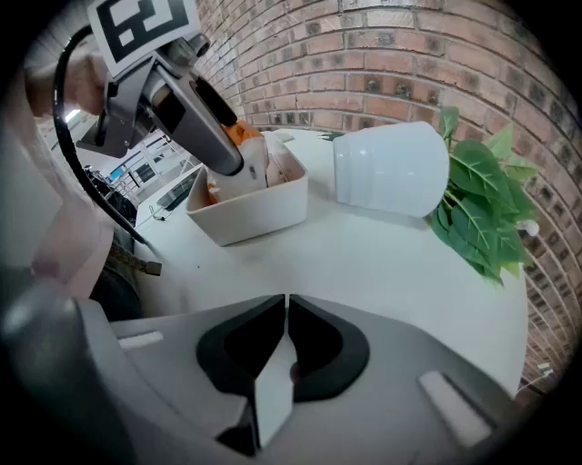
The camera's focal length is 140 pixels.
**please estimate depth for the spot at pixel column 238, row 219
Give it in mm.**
It's about 125 mm away.

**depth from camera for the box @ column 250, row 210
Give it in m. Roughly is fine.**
It's roughly 0.12 m from the lens.

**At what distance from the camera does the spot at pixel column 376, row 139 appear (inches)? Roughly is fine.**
The depth is 4 in.

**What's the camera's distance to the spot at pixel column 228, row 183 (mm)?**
Roughly 116 mm from the viewpoint.

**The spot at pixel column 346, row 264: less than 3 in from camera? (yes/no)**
no

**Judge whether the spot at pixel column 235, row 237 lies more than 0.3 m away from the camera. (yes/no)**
no

